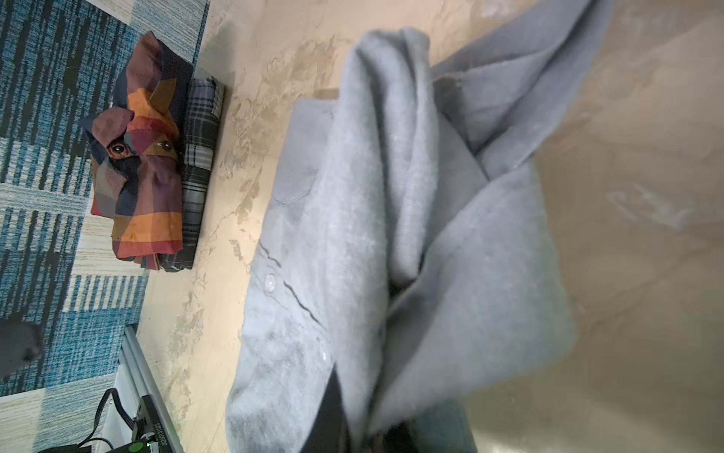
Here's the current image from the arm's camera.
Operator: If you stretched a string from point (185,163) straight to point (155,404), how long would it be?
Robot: I get 35.8 cm.
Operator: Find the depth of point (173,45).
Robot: Around 54.7 cm.
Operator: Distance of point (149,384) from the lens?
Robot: Looks like 43.0 cm.
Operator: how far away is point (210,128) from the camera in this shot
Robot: Estimated at 36.9 cm.
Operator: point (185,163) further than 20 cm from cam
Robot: Yes
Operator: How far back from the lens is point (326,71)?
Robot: Looks like 24.7 cm.
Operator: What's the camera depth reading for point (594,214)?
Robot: About 11.5 cm from the camera.
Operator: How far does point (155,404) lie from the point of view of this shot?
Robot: Looks like 40.3 cm.
